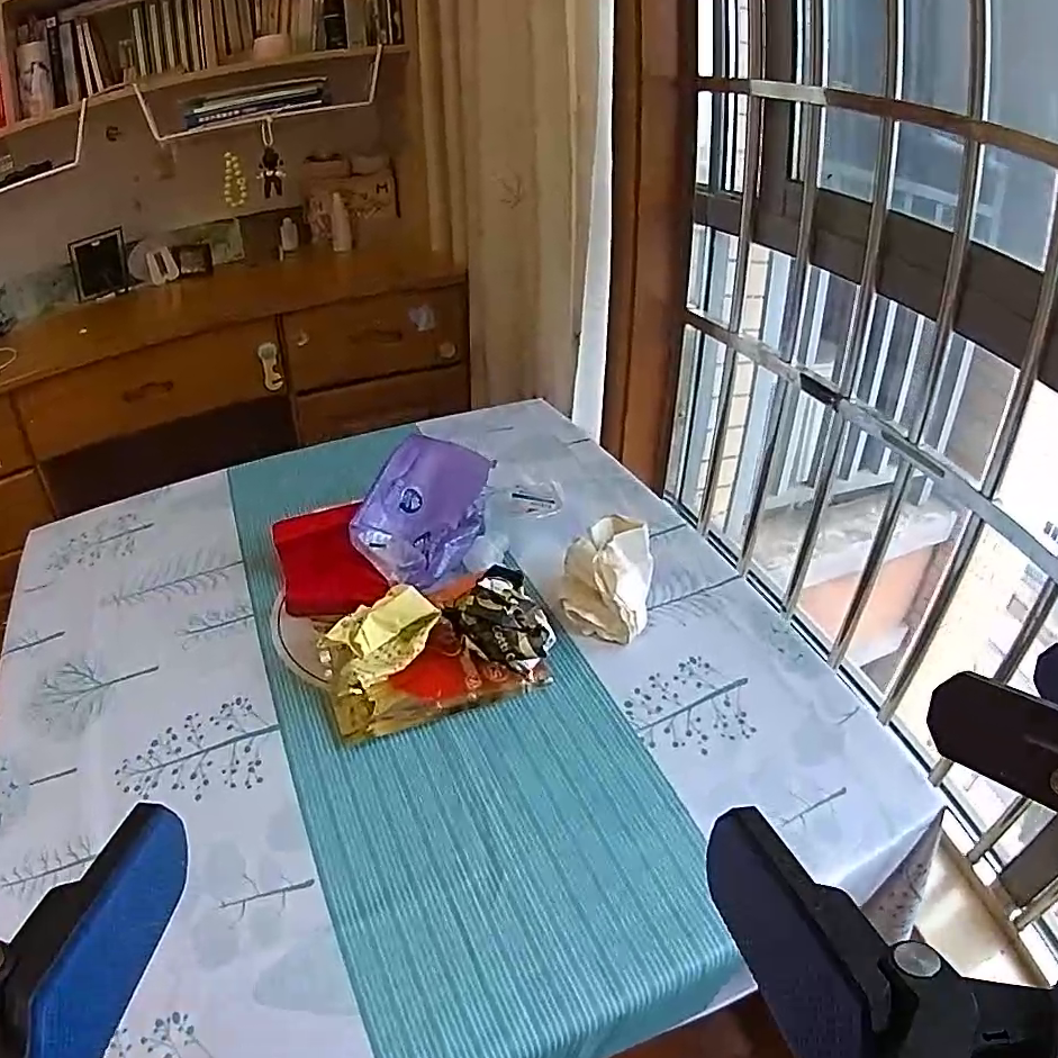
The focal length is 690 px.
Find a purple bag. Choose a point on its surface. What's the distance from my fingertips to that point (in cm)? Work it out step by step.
Where the fingertips would meet: at (441, 807), depth: about 13.1 cm
Purple bag: at (421, 517), depth: about 62.8 cm
Forward = object depth - fingertip depth = 62.8 - 13.1 = 49.7 cm
Right of the fingertips: about -1.9 cm
Down from the fingertips: about -13.7 cm
Distance = sqrt(forward^2 + right^2 + down^2) = sqrt(49.7^2 + (-1.9)^2 + (-13.7)^2) = 51.6 cm
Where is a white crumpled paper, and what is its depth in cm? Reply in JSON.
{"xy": [608, 580], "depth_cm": 54.8}
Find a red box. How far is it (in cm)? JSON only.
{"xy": [314, 561], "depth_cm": 62.3}
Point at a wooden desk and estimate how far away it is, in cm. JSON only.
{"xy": [191, 367], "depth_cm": 112.7}
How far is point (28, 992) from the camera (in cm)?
6.9
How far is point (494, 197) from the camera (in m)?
0.883
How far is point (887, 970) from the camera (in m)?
0.072
